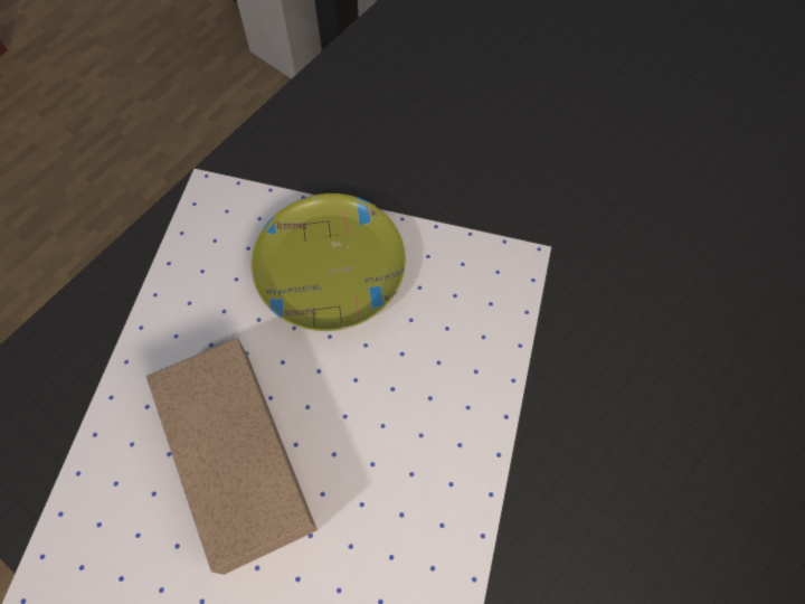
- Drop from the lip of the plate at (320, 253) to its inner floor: 1.1 centimeters
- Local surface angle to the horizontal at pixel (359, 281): 0 deg
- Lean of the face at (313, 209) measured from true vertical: 60 deg
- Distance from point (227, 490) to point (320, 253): 22.0 centimeters
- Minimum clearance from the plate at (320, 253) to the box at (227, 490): 3.8 centimeters
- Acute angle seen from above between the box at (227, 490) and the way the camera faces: 25 deg
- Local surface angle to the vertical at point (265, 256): 60 deg
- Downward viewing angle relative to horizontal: 66 deg
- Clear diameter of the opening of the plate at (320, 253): 13.0 centimeters
